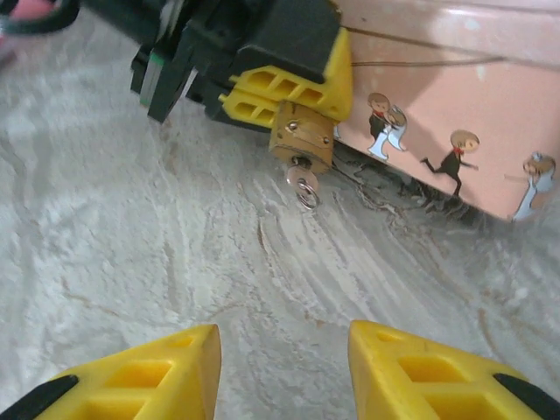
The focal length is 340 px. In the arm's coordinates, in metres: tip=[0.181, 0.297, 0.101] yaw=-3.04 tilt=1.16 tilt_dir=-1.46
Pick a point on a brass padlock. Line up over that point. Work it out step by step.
Brass padlock: at (302, 143)
Spot straight below the gripper: (287, 402)
Gap right in the picture ≈ 0.008 m
Gap up in the picture ≈ 0.085 m
Picture right, in the arm's axes = (cos(yaw), sin(yaw)) = (cos(-3.04), sin(-3.04)) = (-0.995, -0.101)
Picture up, in the arm's axes = (-sin(yaw), cos(yaw)) = (0.101, -0.995)
Move = gap right * picture right + gap up * picture up = 0.008 * (-0.995, -0.101) + 0.085 * (0.101, -0.995) = (0.001, -0.085) m
New position = tip + move = (0.181, 0.297) + (0.001, -0.085) = (0.182, 0.212) m
Distance to move = sqrt(0.001^2 + (-0.085)^2) = 0.085 m
Lined up before the move (within 0.02 m)? 0.085 >= 0.02, so no
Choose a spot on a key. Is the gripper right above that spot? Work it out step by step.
Key: at (299, 178)
Spot straight below the gripper: (287, 402)
Gap right in the picture ≈ 0.007 m
Gap up in the picture ≈ 0.077 m
Picture right, in the arm's axes = (cos(yaw), sin(yaw)) = (cos(-3.04), sin(-3.04)) = (-0.995, -0.101)
Picture up, in the arm's axes = (-sin(yaw), cos(yaw)) = (0.101, -0.995)
Move = gap right * picture right + gap up * picture up = 0.007 * (-0.995, -0.101) + 0.077 * (0.101, -0.995) = (0.001, -0.077) m
New position = tip + move = (0.181, 0.297) + (0.001, -0.077) = (0.182, 0.220) m
Distance to move = sqrt(0.001^2 + (-0.077)^2) = 0.077 m
Lined up (within 0.02 m)? 0.077 >= 0.02, so no
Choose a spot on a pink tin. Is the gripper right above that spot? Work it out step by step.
Pink tin: at (437, 105)
Spot straight below the gripper: (287, 402)
Gap right in the picture ≈ 0.071 m
Gap up in the picture ≈ 0.104 m
Picture right, in the arm's axes = (cos(yaw), sin(yaw)) = (cos(-3.04), sin(-3.04)) = (-0.995, -0.101)
Picture up, in the arm's axes = (-sin(yaw), cos(yaw)) = (0.101, -0.995)
Move = gap right * picture right + gap up * picture up = 0.071 * (-0.995, -0.101) + 0.104 * (0.101, -0.995) = (-0.060, -0.111) m
New position = tip + move = (0.181, 0.297) + (-0.060, -0.111) = (0.121, 0.186) m
Distance to move = sqrt((-0.060)^2 + (-0.111)^2) = 0.126 m
Lined up (within 0.02 m)? 0.126 >= 0.02, so no
